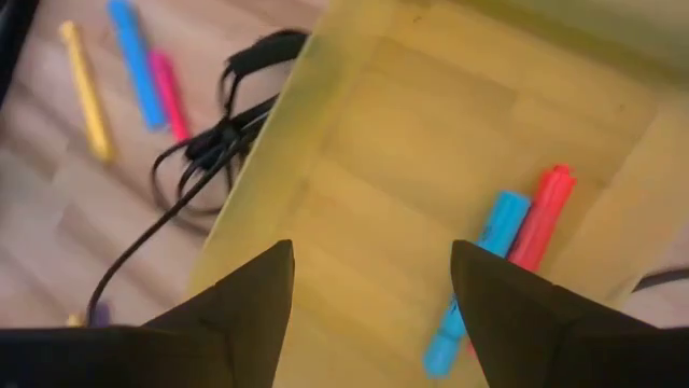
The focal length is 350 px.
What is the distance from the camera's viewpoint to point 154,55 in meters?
0.289

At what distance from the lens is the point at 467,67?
8.75 inches

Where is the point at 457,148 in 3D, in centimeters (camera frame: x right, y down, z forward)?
(7.6, -3.1, 22.7)

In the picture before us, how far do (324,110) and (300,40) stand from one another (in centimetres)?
5.0

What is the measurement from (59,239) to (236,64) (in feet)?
0.894

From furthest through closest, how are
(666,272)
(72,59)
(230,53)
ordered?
(72,59), (230,53), (666,272)

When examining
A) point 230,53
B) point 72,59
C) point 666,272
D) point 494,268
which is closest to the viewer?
point 494,268

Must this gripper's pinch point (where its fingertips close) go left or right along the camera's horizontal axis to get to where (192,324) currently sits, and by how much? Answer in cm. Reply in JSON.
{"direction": "left", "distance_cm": 3.5}

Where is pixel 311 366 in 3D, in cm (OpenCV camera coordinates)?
(-2.1, 12.6, 25.7)

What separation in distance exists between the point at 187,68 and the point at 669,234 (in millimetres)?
347

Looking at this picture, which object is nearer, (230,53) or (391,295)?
(391,295)

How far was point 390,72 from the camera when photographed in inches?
9.28

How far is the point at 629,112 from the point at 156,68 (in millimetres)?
336

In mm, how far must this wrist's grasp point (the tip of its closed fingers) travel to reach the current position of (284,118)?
123

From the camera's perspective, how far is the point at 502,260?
0.295 ft

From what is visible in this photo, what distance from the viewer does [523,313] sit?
71 millimetres

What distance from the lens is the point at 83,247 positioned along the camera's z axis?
324 millimetres

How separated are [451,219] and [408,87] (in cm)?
9.2

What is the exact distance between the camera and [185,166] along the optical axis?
0.943 feet

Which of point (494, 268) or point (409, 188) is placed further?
point (409, 188)

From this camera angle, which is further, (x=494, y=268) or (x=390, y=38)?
(x=390, y=38)

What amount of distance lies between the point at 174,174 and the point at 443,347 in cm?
24.4

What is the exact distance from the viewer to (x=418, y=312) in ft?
0.763

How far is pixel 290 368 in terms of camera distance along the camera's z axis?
26.2 centimetres

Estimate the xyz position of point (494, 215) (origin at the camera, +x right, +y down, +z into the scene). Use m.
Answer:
(0.092, 0.011, 0.207)

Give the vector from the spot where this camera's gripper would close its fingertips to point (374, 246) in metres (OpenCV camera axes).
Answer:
(0.013, 0.016, 0.132)

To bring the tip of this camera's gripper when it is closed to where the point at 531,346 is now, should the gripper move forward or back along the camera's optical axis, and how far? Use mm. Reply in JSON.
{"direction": "back", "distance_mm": 40}
